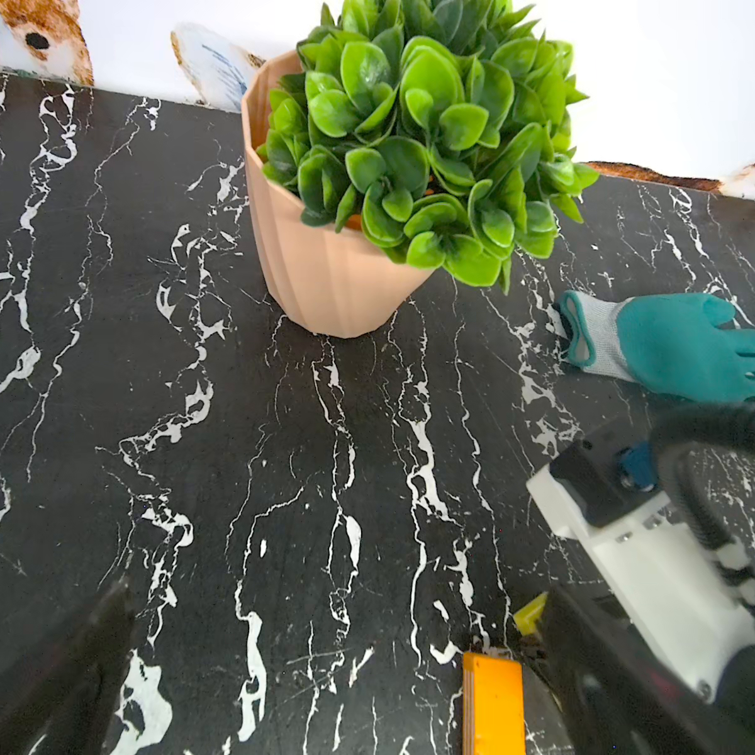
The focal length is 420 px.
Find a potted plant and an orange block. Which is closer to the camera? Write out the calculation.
Potted plant: at (408, 124), depth ≈ 16.2 cm
Orange block: at (491, 674), depth ≈ 22.9 cm
Depths: 16.2 < 22.9
Closer: potted plant
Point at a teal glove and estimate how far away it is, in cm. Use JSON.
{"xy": [655, 341], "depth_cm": 33.5}
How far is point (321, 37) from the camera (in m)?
0.181
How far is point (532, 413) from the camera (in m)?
0.313
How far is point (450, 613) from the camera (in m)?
0.248
